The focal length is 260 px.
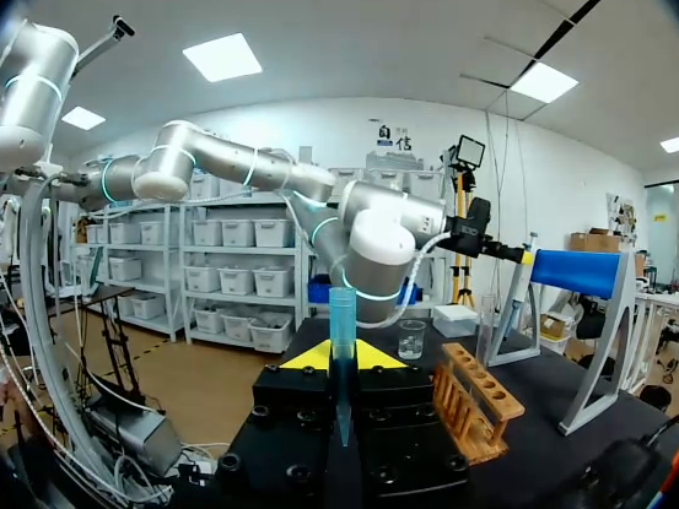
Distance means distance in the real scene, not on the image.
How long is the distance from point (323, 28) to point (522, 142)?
2.622 meters

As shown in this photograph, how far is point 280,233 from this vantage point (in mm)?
2083

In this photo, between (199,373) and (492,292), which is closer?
(199,373)

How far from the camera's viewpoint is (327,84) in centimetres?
224.8

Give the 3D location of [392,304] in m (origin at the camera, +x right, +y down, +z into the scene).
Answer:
(0.085, 0.082, 0.409)

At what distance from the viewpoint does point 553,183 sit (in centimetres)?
239.9

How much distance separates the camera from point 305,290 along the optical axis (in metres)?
2.065

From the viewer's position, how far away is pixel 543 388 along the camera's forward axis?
33.5cm

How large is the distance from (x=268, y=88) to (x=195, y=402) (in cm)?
289.9

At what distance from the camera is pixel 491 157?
95.64 inches

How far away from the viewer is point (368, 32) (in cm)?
144.9

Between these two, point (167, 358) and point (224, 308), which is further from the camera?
point (224, 308)

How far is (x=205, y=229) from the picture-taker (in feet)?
7.005

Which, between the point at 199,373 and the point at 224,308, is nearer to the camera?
the point at 199,373

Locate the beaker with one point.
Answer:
(413, 339)

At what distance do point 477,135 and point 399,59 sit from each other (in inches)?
50.65

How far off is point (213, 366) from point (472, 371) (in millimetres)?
2038

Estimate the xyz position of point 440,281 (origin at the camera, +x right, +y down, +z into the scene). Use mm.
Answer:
(940, 256, 2290)
